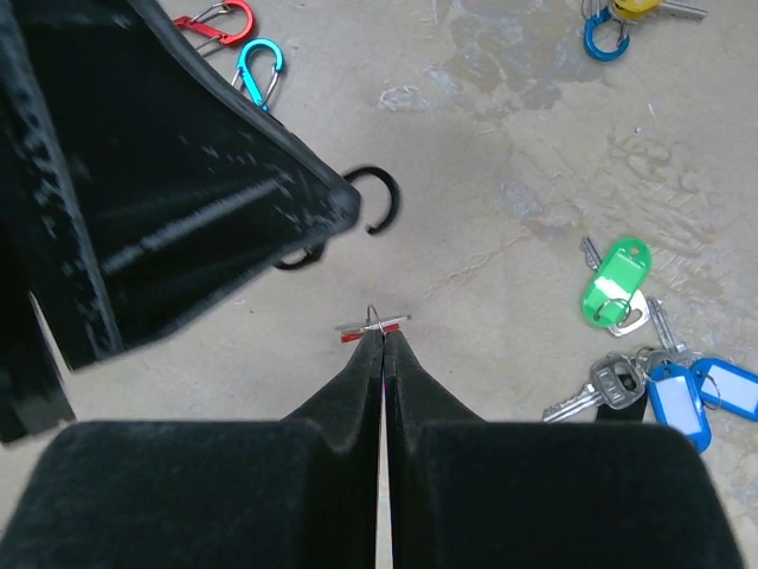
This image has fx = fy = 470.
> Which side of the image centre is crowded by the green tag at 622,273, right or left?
right
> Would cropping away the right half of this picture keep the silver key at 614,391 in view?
no
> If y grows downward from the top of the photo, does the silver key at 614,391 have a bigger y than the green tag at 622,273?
yes
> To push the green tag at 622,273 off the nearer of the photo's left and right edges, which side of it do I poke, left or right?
left
